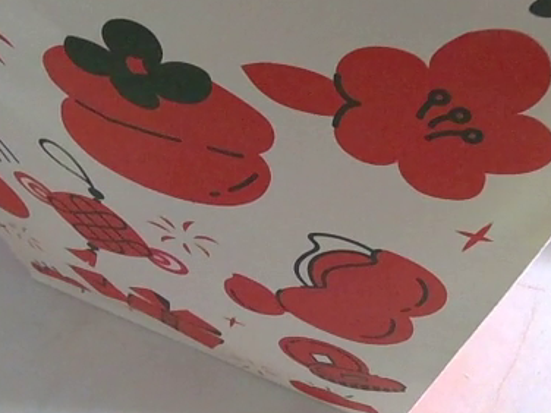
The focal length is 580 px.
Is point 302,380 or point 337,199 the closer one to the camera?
point 337,199

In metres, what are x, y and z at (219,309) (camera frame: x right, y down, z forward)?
(-0.023, 0.042, 0.232)

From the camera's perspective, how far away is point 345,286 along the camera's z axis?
17.7 centimetres

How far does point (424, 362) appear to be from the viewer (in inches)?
7.82

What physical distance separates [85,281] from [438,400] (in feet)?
0.59

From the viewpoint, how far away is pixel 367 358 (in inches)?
8.40

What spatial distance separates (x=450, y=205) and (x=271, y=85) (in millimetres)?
47

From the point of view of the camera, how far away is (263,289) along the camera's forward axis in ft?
0.65

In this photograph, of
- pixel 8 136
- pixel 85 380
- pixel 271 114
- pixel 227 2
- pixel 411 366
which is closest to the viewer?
pixel 227 2

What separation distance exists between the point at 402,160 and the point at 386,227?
0.03 metres

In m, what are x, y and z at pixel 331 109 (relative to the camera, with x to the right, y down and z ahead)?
(0.011, -0.020, 0.119)

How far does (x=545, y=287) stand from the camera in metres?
0.31

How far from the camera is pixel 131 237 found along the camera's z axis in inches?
8.15

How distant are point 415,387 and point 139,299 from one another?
126 millimetres

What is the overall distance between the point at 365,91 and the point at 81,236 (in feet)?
0.49

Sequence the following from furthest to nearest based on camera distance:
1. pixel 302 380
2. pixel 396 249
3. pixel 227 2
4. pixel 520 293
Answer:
pixel 520 293
pixel 302 380
pixel 396 249
pixel 227 2

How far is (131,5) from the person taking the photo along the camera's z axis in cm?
11.5

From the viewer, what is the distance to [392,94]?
0.11 metres

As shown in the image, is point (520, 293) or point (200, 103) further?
point (520, 293)

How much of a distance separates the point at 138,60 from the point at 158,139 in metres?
0.03

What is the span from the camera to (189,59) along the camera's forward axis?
122mm

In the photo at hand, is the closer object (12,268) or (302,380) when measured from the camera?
(302,380)

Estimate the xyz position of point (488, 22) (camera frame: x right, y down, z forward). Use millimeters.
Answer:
(33, -28, 92)
